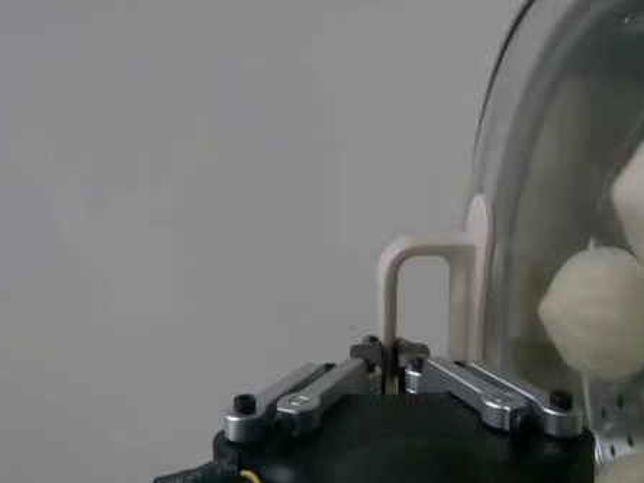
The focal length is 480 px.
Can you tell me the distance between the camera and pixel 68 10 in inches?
21.31

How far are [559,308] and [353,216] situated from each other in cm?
30.5

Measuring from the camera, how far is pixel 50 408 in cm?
61.5

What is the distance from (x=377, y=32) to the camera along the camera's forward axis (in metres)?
0.51

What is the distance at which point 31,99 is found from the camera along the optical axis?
22.05 inches

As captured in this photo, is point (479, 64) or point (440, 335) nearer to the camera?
point (479, 64)

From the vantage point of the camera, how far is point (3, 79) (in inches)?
22.02

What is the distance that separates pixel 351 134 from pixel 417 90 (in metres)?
0.09

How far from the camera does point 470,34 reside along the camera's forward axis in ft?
1.64

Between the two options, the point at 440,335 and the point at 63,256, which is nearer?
the point at 440,335

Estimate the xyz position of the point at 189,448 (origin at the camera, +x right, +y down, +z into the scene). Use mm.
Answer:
(-162, 256, 604)

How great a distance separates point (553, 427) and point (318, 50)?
1.533 ft

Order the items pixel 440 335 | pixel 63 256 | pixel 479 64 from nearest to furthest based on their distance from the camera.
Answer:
1. pixel 479 64
2. pixel 440 335
3. pixel 63 256

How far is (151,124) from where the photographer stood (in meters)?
0.55

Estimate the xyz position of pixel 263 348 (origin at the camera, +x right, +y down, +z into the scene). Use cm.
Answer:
(-6.8, 12.7, 57.6)

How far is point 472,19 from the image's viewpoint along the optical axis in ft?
1.63

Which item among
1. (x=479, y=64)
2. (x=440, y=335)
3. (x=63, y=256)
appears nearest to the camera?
(x=479, y=64)

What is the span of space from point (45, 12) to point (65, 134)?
0.13 metres

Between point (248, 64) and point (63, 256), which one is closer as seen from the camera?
point (248, 64)

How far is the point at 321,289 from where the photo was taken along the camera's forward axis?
559mm

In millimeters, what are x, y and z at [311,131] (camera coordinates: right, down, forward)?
(-11, -123, 534)

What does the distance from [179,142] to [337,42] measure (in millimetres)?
209

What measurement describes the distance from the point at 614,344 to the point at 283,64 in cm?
42.8
